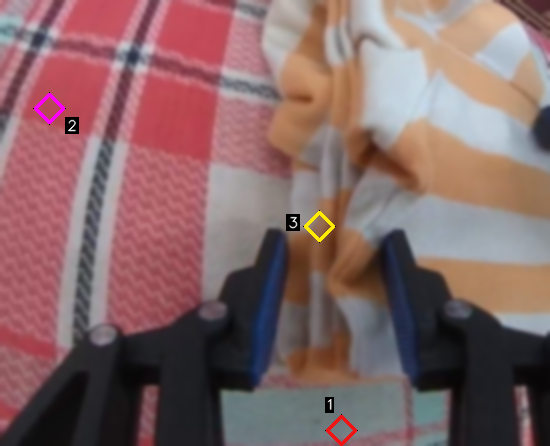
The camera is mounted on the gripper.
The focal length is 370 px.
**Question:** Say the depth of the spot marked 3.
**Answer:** Around 12.4 cm

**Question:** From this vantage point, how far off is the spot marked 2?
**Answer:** Around 12.6 cm

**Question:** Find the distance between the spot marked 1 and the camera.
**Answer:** Around 12.4 cm

